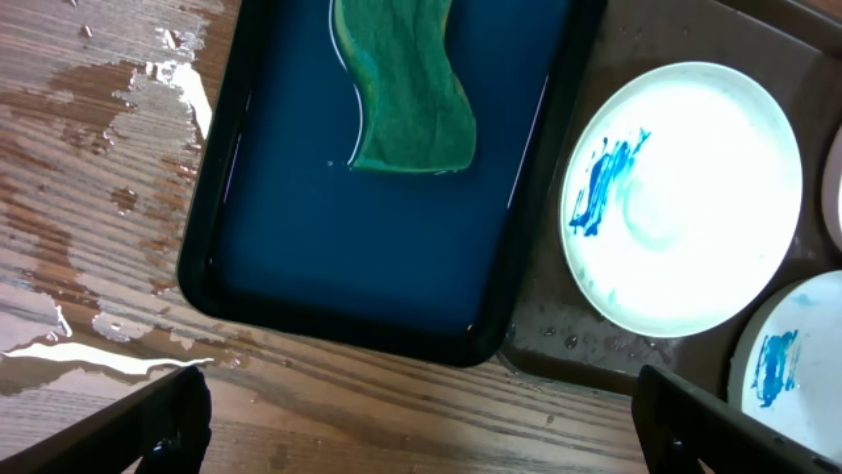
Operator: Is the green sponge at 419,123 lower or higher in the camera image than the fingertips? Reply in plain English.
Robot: In the camera image, the green sponge at 419,123 appears higher than the fingertips.
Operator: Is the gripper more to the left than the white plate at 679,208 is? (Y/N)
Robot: Y
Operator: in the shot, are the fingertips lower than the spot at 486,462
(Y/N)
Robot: N.
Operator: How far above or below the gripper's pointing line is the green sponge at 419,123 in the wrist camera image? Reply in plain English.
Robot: In the tool frame, the green sponge at 419,123's up/down displacement from the approach line is 2.5 centimeters up.
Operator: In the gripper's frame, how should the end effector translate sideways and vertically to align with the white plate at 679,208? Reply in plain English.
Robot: The in-plane displacement from the gripper axis to the white plate at 679,208 amounts to 18.6 centimeters right and 4.3 centimeters down.
